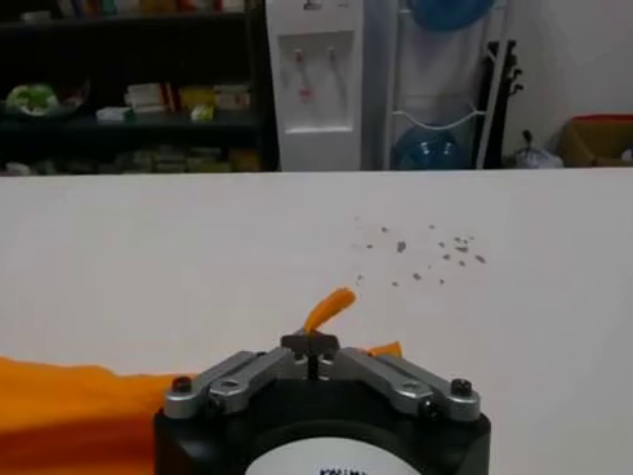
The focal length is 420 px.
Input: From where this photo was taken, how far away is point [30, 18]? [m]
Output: 1.574
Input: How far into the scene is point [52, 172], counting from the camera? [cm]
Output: 191.9
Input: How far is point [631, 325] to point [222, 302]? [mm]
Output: 313
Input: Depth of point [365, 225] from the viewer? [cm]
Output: 44.0
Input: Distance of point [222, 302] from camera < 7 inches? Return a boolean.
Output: False
